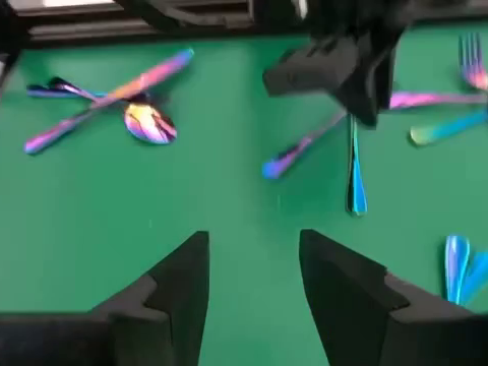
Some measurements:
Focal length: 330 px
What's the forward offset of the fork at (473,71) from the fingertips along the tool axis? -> 29.6 centimetres
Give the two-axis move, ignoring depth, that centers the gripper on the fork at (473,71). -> 27.5 centimetres to the right and 4.6 centimetres up
